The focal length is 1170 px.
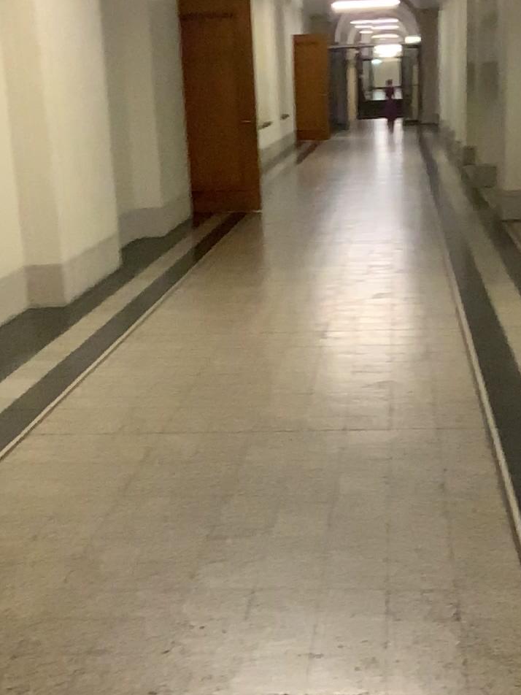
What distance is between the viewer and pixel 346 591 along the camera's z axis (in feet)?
11.3

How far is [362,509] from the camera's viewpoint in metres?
4.07

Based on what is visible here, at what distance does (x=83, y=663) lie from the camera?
3.08 m

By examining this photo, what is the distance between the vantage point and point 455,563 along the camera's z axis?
3584 mm

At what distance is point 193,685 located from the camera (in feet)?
9.64

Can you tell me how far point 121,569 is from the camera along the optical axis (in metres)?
3.67

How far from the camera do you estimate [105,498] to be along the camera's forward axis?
4.31m
